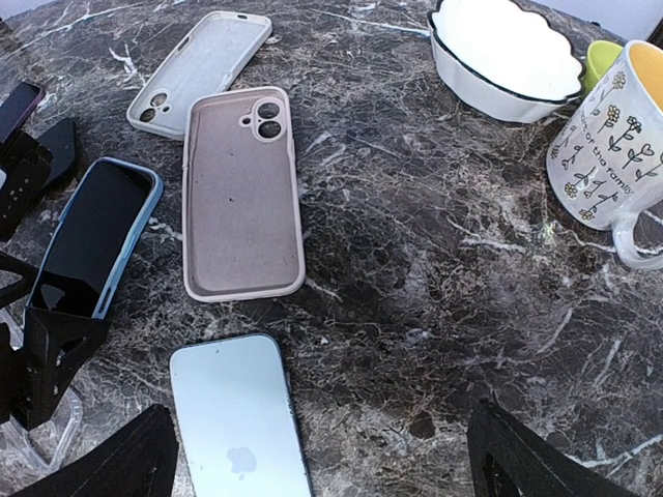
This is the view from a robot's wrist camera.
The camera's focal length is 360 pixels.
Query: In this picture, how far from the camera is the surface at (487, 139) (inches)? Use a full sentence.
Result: The surface at (487, 139) sits 9.6 in from the camera.
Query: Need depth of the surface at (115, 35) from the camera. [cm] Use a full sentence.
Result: The z-distance from the camera to the surface at (115, 35) is 31.2 cm.
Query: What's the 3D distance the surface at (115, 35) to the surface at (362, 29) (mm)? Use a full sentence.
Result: In the real scene, the surface at (115, 35) and the surface at (362, 29) are separated by 281 mm, point to point.
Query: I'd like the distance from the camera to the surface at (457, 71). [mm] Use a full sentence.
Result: Seen from the camera, the surface at (457, 71) lies at a depth of 228 mm.
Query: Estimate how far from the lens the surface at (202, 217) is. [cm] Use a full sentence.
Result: From the viewpoint of this photo, the surface at (202, 217) is 22.2 cm away.
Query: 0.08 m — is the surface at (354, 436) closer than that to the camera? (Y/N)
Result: N
